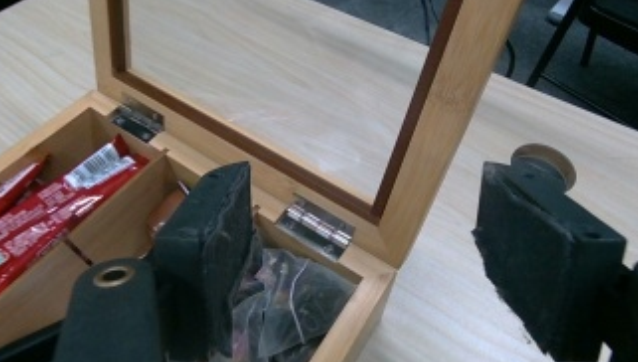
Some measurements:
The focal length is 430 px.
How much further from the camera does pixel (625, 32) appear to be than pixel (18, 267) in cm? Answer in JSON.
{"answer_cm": 59.8}
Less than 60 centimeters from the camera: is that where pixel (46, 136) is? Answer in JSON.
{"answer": true}
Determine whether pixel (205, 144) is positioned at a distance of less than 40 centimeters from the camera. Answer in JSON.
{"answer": true}
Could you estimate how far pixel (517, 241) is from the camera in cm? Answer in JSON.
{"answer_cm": 7.9}
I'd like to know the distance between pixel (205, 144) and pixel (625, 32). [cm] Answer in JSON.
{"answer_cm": 90.9}
